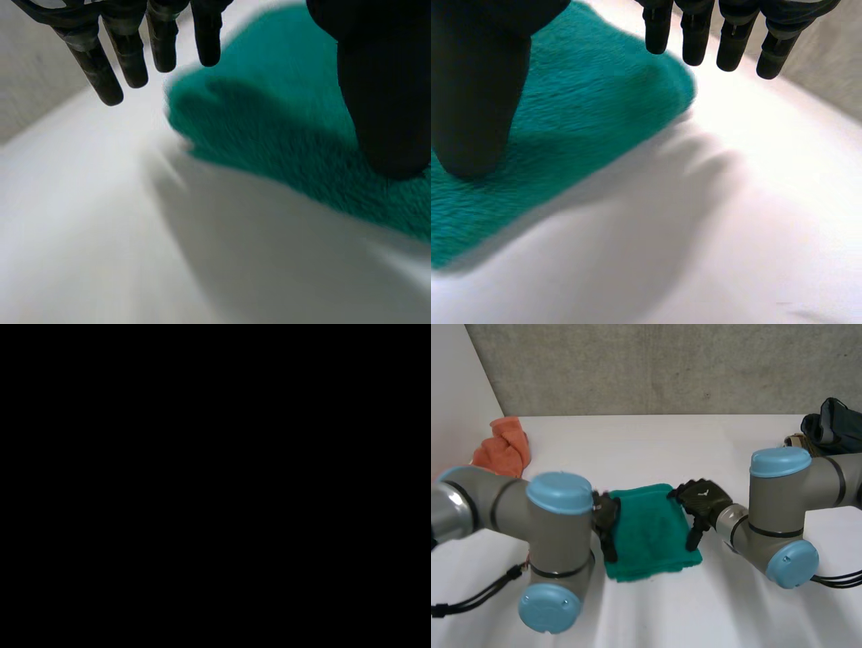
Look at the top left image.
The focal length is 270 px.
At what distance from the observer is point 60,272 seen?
0.617 feet

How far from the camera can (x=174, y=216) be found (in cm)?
18.2

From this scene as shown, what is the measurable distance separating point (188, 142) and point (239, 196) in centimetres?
9.0

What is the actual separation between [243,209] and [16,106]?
628mm

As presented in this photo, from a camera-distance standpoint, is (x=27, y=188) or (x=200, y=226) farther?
(x=27, y=188)

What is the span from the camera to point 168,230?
17.5 centimetres

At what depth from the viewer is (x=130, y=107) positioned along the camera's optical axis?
0.376m

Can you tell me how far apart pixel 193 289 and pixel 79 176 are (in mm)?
213

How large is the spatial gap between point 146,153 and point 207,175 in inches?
3.56

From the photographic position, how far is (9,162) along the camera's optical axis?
1.521 feet

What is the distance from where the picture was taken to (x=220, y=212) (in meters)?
0.168

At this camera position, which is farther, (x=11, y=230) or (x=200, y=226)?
(x=11, y=230)

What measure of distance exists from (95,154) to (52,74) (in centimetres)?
38.7

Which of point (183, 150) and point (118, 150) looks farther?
point (118, 150)

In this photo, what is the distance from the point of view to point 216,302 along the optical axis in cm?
13.0

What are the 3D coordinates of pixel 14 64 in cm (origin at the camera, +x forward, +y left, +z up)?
(54.0, 41.6, 20.6)

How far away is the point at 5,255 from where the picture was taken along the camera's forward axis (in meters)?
0.237

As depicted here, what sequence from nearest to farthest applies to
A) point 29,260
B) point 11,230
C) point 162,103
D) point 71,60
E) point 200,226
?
point 200,226 → point 29,260 → point 11,230 → point 162,103 → point 71,60

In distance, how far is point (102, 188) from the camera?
9.83 inches

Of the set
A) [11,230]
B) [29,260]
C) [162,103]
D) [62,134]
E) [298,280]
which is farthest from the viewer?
[62,134]

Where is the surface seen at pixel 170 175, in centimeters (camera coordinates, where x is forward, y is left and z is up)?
(21.8, 3.7, -0.9)

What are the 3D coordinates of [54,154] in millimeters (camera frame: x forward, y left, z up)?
(384, 236, 15)

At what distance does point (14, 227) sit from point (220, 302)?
25.1 centimetres
